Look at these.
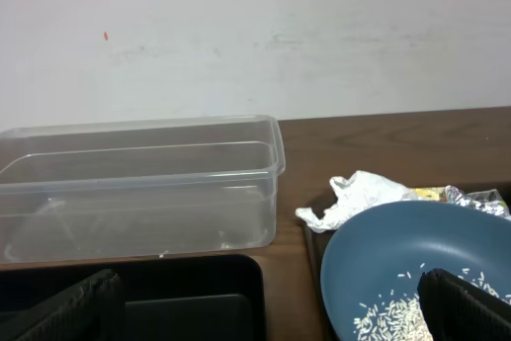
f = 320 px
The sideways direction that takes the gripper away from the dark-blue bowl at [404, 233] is left.
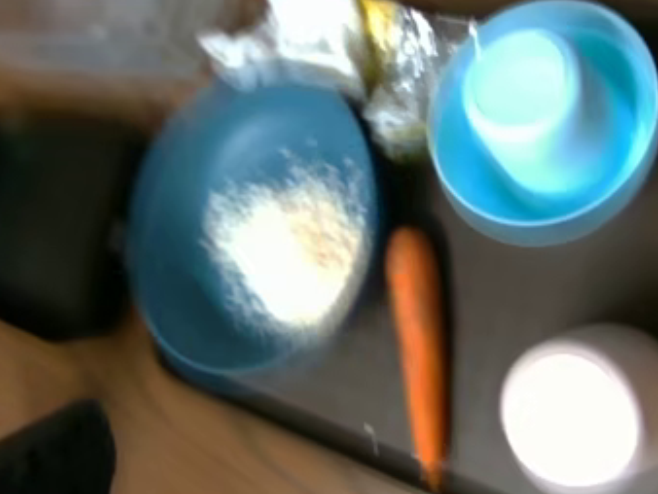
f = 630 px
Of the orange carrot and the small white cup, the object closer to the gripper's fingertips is the small white cup.
